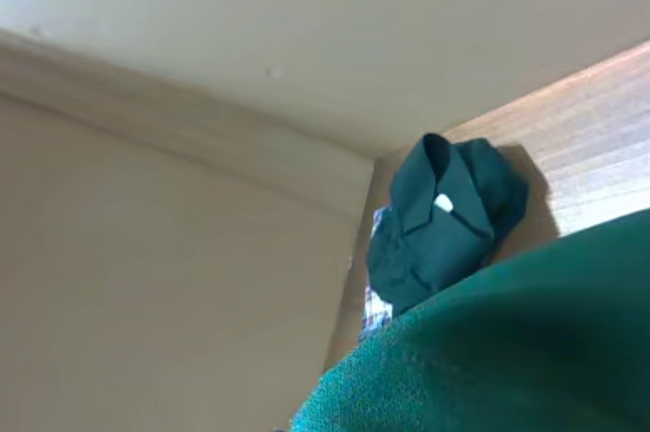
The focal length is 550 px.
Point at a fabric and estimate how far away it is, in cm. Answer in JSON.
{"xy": [458, 191], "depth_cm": 58.1}
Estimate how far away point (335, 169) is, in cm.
95.2
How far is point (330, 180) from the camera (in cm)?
95.3
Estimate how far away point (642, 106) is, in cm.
47.0
